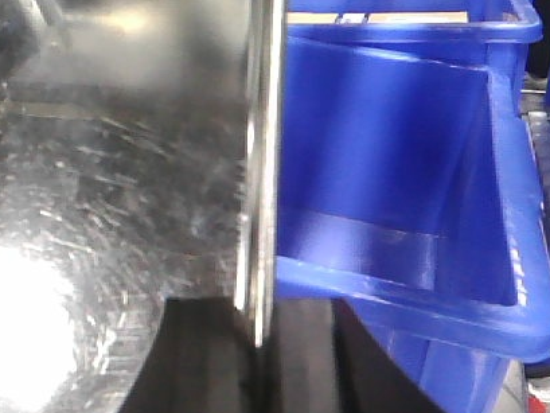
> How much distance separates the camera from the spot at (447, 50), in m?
Approximately 0.582 meters.
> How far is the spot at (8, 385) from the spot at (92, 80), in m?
I'd say 0.083 meters.
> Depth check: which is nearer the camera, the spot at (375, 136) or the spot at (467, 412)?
Should be the spot at (467, 412).
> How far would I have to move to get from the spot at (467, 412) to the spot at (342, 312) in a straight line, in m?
Around 0.274 meters, point to point.
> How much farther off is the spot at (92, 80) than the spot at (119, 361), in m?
That's about 0.026 meters.
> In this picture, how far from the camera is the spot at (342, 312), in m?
I'd estimate 0.111 meters.
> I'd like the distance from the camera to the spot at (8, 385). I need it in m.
Roughly 0.165 meters.
